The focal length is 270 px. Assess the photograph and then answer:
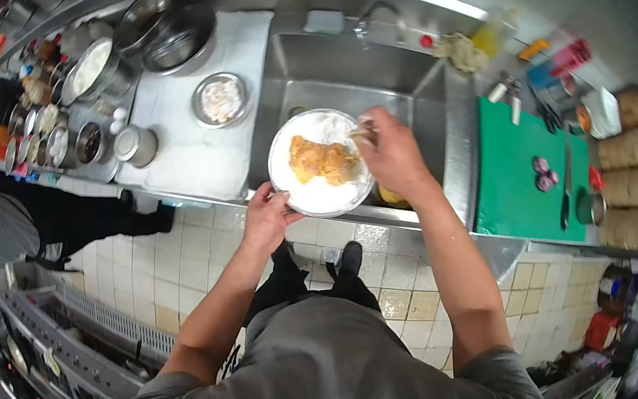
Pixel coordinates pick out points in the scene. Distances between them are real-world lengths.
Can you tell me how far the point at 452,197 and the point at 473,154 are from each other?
14.6cm

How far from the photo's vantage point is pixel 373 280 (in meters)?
1.548

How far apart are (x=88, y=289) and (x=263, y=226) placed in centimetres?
266.6

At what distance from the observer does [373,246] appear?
1570 mm

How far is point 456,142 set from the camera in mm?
652

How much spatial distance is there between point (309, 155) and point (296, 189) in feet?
0.242

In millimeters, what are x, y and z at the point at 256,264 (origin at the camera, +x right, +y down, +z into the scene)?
(-109, 113, 446)

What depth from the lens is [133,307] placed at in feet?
5.597

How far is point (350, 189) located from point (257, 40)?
0.516m

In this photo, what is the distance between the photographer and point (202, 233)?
1603mm

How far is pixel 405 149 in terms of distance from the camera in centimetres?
35.4

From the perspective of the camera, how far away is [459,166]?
649 millimetres

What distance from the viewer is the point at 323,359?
0.274 m

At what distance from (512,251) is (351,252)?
0.900 metres

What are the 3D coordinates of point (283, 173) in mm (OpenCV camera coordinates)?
(-68, -49, 500)

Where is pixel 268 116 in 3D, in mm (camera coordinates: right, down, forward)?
(-193, -321, 986)

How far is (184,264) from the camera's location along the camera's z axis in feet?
5.265
